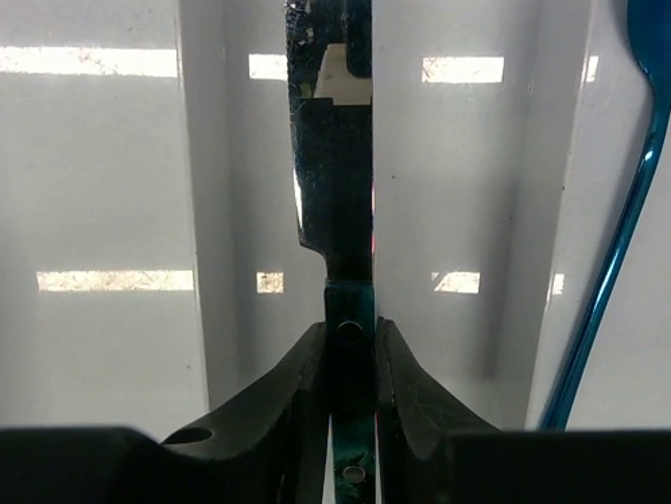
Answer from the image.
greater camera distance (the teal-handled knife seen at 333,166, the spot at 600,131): the spot at 600,131
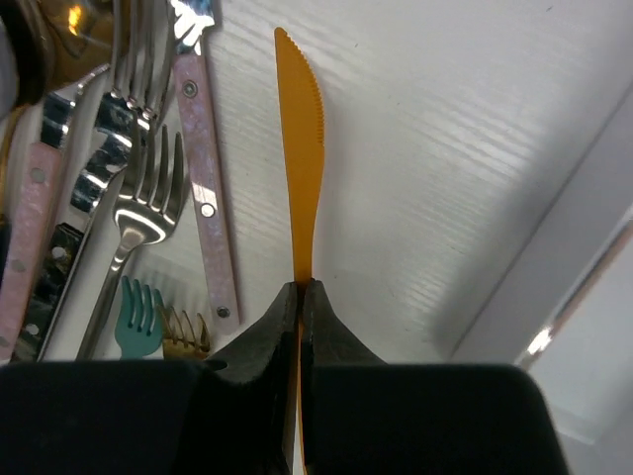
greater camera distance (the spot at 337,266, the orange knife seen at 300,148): the spot at 337,266
